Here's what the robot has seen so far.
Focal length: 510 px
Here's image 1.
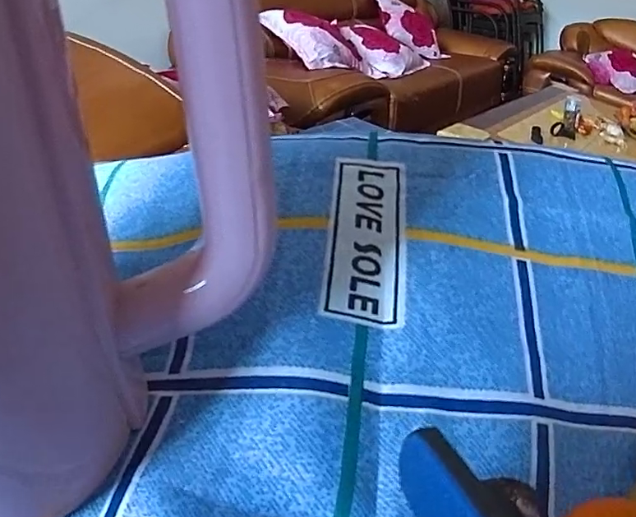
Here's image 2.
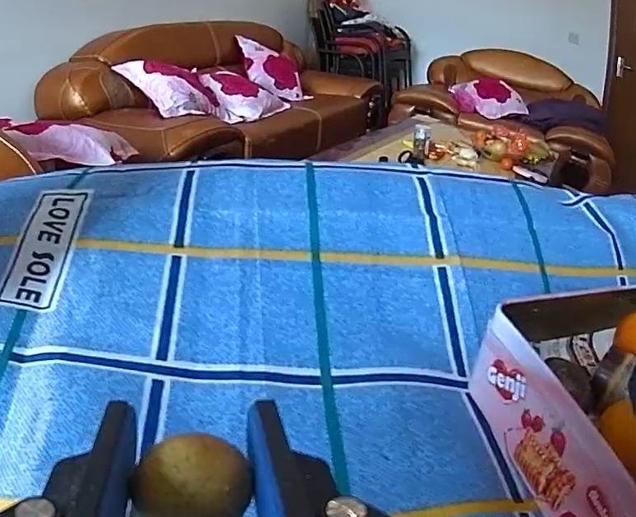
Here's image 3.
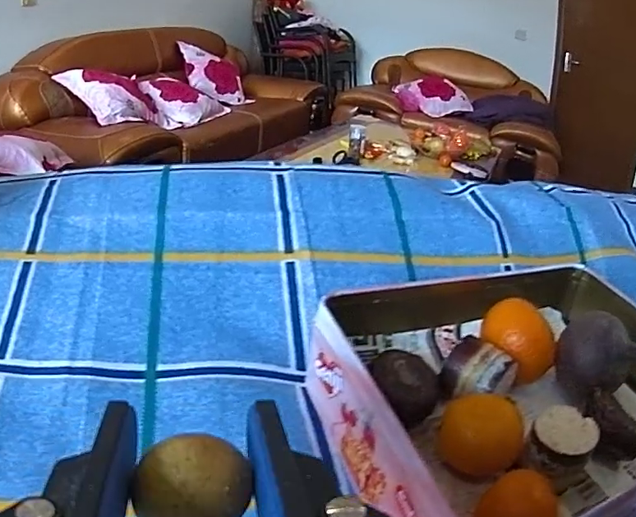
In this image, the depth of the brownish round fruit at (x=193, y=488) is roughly nine centimetres.
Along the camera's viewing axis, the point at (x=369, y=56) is four hundred five centimetres out.
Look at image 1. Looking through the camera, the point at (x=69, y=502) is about fourteen centimetres away.
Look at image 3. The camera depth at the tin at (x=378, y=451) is seventeen centimetres.
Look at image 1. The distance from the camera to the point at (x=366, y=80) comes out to one hundred ninety-five centimetres.
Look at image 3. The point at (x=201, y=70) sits two hundred seventy-nine centimetres from the camera.
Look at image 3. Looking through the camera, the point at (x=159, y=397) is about twenty-two centimetres away.
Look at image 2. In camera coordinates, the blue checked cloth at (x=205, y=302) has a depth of twenty-five centimetres.
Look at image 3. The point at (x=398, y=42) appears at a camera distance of three hundred ninety-three centimetres.
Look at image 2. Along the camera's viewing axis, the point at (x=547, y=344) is twenty-seven centimetres out.
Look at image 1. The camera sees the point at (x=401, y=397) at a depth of eighteen centimetres.
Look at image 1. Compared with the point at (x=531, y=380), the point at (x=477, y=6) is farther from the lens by three hundred thirteen centimetres.
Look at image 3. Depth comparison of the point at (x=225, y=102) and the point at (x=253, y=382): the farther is the point at (x=225, y=102).
